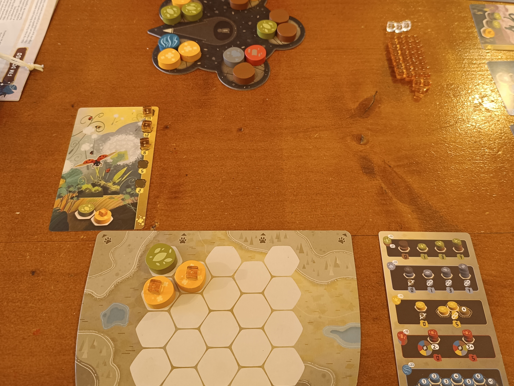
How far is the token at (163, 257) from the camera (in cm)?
34.8
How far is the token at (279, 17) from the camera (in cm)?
49.7
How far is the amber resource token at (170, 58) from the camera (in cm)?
46.1
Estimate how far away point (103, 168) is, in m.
0.398
